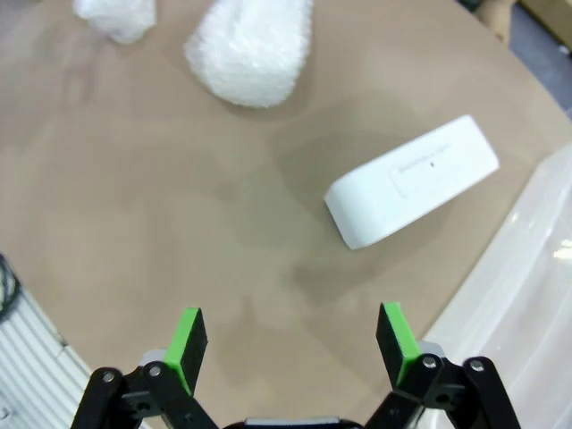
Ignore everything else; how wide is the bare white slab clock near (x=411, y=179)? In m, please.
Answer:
About 0.048 meters.
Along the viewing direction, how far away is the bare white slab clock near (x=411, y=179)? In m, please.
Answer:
That's 0.207 meters.
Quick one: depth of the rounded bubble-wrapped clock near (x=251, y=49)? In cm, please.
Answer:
The rounded bubble-wrapped clock near (x=251, y=49) sits about 20.0 centimeters away.
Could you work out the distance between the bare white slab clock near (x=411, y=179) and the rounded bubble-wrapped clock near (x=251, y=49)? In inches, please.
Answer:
My estimate is 5.5 inches.
